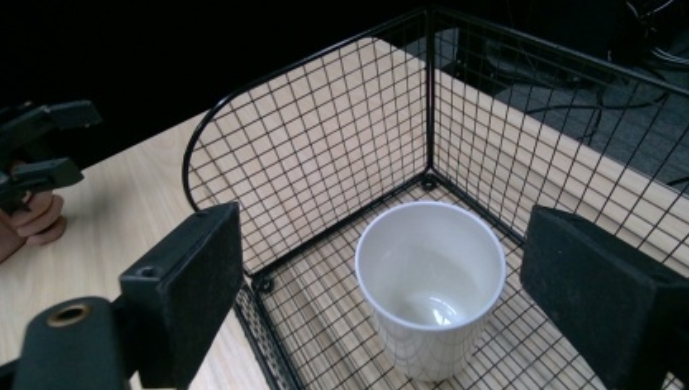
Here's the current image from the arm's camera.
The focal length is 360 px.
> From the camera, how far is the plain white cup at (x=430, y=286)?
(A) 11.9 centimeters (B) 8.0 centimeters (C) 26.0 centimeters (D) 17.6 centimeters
C
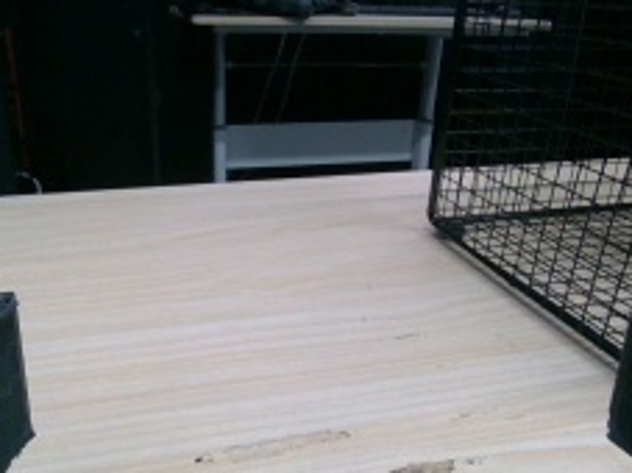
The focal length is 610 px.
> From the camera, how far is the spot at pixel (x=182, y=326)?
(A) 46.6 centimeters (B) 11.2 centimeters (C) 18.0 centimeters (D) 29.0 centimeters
D
